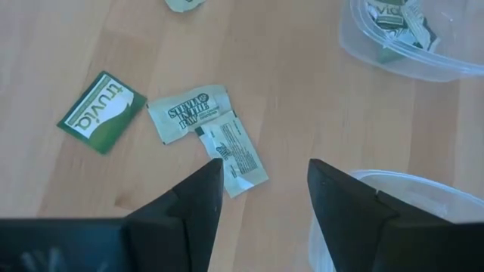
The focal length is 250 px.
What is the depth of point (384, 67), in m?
0.23
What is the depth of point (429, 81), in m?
0.24
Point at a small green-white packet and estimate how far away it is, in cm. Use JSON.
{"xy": [96, 120], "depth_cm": 18.0}
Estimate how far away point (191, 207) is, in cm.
6.4
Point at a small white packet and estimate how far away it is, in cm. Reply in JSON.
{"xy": [222, 134], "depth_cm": 19.4}
